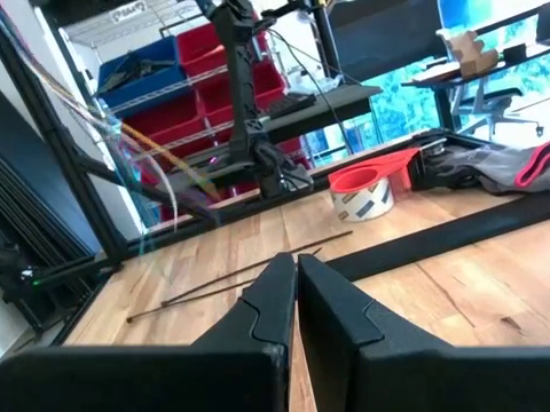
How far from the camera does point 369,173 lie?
0.60m

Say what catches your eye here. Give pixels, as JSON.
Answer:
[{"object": "cables", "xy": [154, 164]}]

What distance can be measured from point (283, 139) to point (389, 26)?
2526 mm

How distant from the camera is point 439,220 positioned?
0.50m

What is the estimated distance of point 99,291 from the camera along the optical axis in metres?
0.67

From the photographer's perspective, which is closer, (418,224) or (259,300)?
(259,300)

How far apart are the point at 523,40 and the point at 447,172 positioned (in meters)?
2.69

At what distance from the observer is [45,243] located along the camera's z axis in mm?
2856

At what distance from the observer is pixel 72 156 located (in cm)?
71.0

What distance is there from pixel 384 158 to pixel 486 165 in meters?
0.15

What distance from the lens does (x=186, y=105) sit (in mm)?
2242

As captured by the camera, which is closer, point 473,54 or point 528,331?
point 528,331

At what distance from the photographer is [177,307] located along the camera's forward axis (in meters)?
0.52

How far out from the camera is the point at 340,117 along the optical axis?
3.577 ft

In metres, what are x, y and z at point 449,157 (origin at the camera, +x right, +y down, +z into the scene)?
(0.273, -0.076, 0.592)

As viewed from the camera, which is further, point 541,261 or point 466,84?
point 466,84

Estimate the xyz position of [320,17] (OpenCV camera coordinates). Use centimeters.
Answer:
(17.2, -72.1, 142.9)

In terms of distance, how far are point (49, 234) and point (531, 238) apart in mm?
3196
